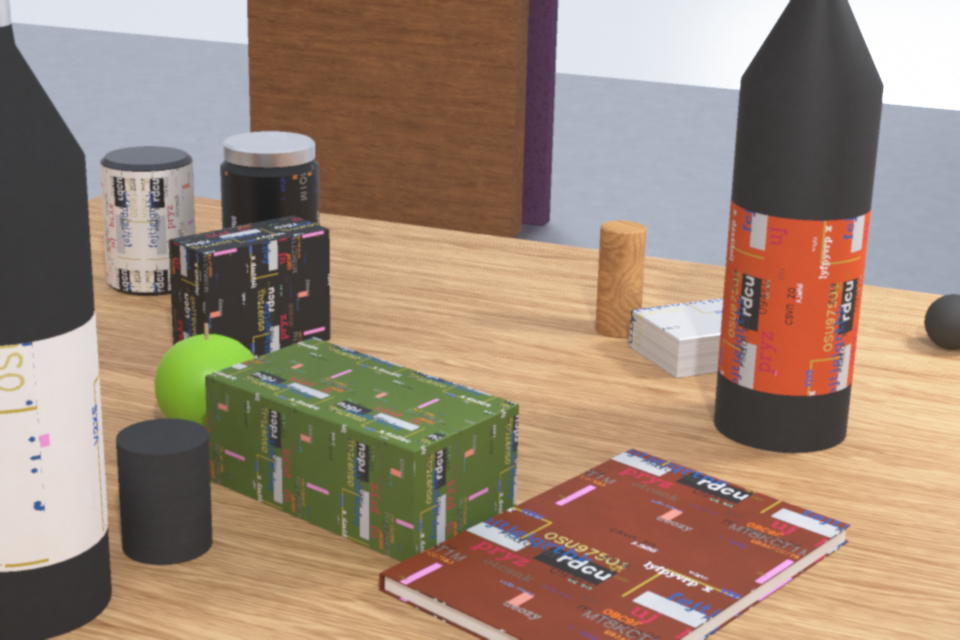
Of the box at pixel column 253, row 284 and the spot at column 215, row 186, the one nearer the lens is the box at pixel column 253, row 284.
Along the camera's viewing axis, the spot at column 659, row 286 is 132.8 cm out.
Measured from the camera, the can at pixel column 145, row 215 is 124.5 cm away.
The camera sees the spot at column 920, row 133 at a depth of 497.7 cm.
